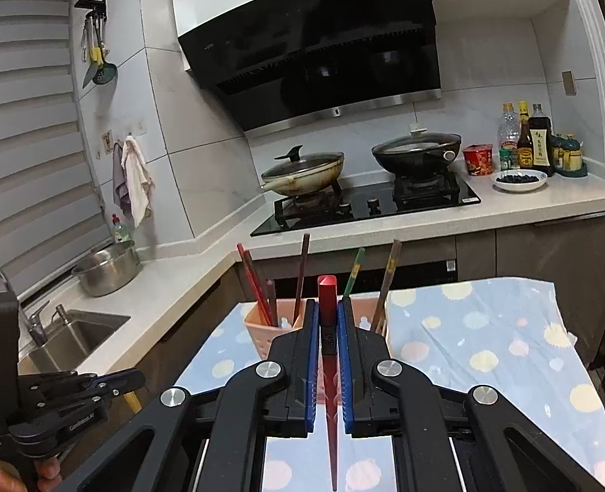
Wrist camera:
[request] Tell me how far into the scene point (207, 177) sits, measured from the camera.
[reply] About 44.0 inches.
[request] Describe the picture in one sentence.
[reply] A black gripper holds a red, tapered stick upright in front of a pink container of similar sticks on a blue spotted cloth, with a stove, two lidded pans and a sink behind.
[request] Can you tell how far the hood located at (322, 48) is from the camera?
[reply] About 35.3 inches.
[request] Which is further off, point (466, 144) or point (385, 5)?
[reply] Point (466, 144).
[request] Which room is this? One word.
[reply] Kitchen
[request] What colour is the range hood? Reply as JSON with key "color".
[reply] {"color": "black"}
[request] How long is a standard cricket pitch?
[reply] A standard cricket pitch is 22 yards long, or about 20 metres.
